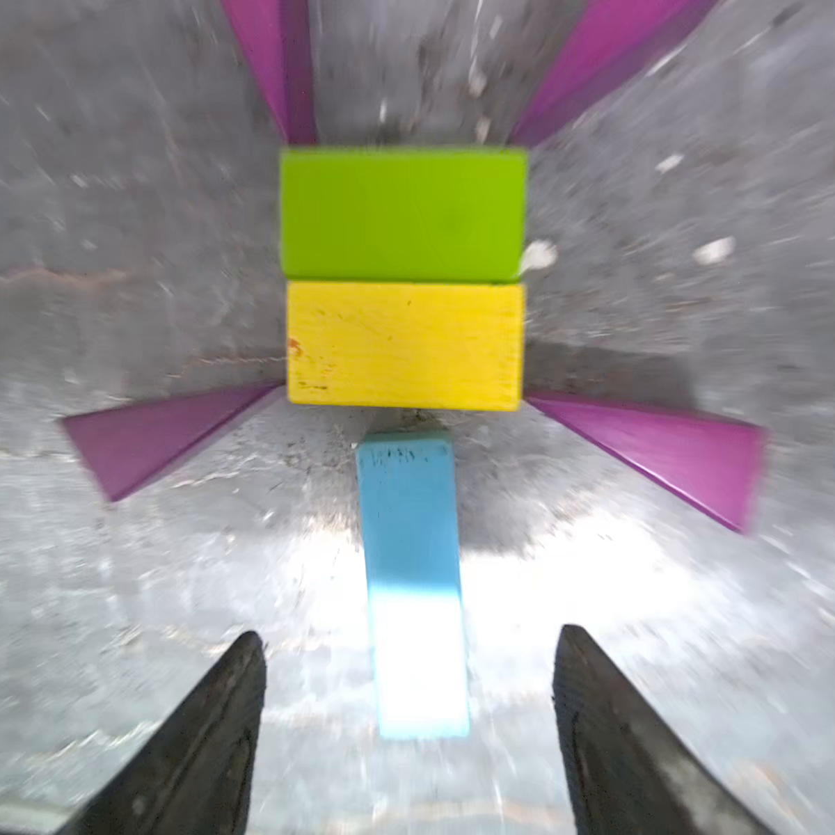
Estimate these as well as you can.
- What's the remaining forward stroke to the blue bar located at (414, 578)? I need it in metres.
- 0.039 m
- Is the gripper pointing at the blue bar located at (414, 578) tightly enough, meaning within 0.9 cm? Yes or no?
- no
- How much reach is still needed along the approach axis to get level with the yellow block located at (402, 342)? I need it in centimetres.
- 4.9 cm
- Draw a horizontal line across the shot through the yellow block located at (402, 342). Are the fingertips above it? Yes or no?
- no
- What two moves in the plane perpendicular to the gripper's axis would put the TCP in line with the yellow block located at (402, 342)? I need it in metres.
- left 0.001 m; up 0.047 m
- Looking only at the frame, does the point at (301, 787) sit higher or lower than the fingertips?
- lower
